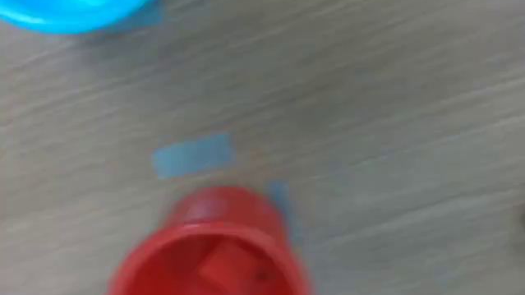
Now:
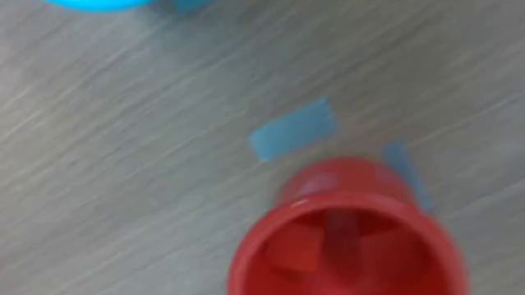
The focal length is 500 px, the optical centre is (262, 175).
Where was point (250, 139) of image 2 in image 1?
[153, 156]
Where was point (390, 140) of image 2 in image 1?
[274, 179]
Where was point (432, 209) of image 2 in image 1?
[299, 241]
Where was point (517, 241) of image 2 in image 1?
[361, 276]
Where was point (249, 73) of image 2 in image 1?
[161, 99]
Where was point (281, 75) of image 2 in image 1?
[190, 106]
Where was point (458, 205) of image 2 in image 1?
[320, 240]
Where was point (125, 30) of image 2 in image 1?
[49, 36]
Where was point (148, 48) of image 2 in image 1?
[69, 57]
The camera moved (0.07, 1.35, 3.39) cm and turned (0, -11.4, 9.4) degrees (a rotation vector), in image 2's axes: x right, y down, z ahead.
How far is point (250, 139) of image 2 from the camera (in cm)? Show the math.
Same point in image 1: (153, 156)
Lens distortion: small
Corrected for the turn = (153, 156) rotated by (0, 11.4, -9.4) degrees = (252, 166)
Disparity in y = 166 - 139 = 27 px
Pixels from centre = 166 - 175 = -9 px
Depth = (focal length · move down - pixels from centre · move ahead) / disparity = (500 · 1.35 - (-9) · 3.39) / 27 = (675 - (-30.51)) / 27 = 705.51 / 27 = 26.1 cm
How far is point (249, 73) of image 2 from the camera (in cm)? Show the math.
Same point in image 1: (161, 99)
Lens distortion: small
Corrected for the turn = (161, 99) rotated by (0, 11.4, -9.4) degrees = (251, 110)
Disparity in y = 110 - 73 = 37 px
Pixels from centre = 110 - 175 = -65 px
Depth = (focal length · move down - pixels from centre · move ahead) / disparity = (500 · 1.35 - (-65) · 3.39) / 37 = (675 - (-220.35)) / 37 = 895.35 / 37 = 24.2 cm
